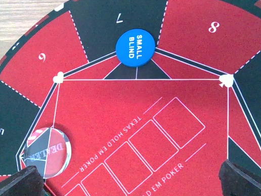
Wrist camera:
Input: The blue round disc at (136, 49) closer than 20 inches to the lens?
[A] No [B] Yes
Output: B
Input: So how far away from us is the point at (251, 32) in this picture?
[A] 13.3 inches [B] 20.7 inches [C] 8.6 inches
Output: C
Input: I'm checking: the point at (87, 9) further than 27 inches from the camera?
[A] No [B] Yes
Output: A
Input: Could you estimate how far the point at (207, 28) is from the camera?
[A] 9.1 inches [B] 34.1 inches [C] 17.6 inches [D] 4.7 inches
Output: A
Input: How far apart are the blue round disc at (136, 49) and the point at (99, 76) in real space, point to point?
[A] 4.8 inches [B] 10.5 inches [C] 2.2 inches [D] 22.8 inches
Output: C
